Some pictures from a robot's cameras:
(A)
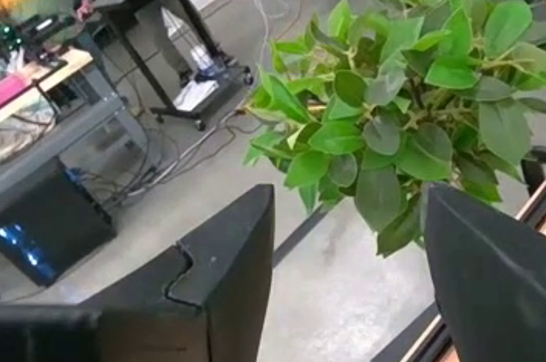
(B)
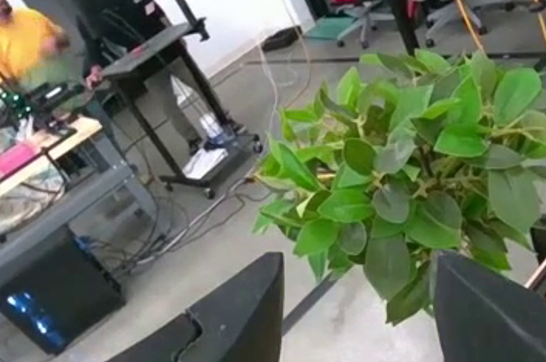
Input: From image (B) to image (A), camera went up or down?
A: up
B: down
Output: B: down
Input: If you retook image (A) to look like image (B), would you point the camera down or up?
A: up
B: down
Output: A: up
